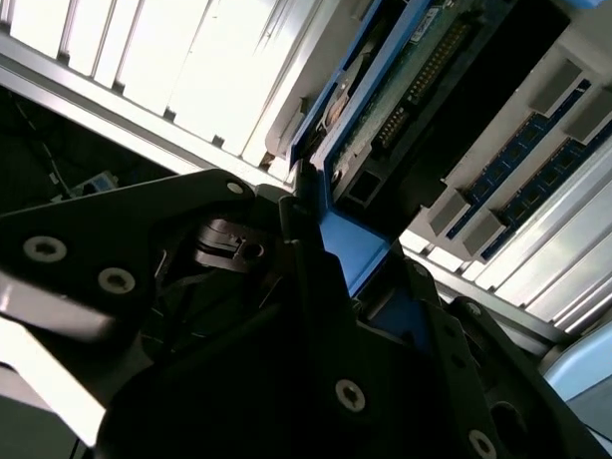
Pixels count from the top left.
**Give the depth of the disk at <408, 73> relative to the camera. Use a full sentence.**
Along the camera's viewing axis, the disk at <408, 73> is 4.6 inches out.

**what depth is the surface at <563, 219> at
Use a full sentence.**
The camera sees the surface at <563, 219> at a depth of 13.0 inches.

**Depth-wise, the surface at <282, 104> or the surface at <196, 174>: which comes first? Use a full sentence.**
Between the surface at <196, 174> and the surface at <282, 104>, the nearer to the camera turns out to be the surface at <196, 174>.

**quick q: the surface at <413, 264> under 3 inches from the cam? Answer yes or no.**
no

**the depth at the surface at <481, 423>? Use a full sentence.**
The depth of the surface at <481, 423> is 2.8 inches.

